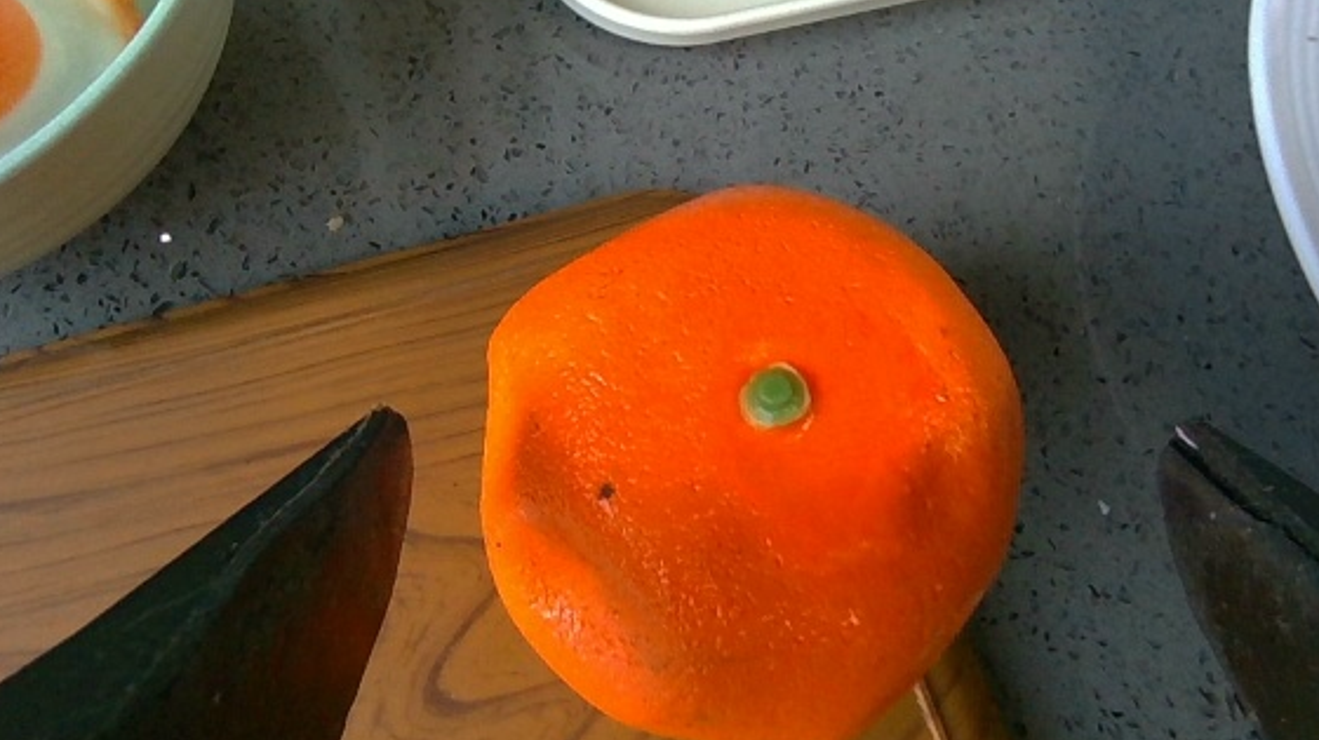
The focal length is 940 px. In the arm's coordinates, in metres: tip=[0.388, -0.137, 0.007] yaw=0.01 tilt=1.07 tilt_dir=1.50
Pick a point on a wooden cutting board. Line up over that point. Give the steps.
Wooden cutting board: pixel (99, 449)
Where the gripper would land: (778, 443)
Gap right in the picture: about -0.096 m
Gap up in the picture: about 0.014 m
Picture right, in the arm's axes = (cos(yaw), sin(yaw)) = (cos(0.01), sin(0.01)) = (1.000, 0.010)
Picture up, in the arm's axes = (-sin(yaw), cos(yaw)) = (-0.010, 1.000)
Move = gap right * picture right + gap up * picture up = -0.096 * (1.000, 0.010) + 0.014 * (-0.010, 1.000) = (-0.096, 0.013) m
New position = tip + move = (0.388, -0.137) + (-0.096, 0.013) = (0.292, -0.124) m
Distance to move = sqrt((-0.096)^2 + 0.013^2) = 0.097 m
Lined up already (within 0.02 m)? 0.097 >= 0.02, so no
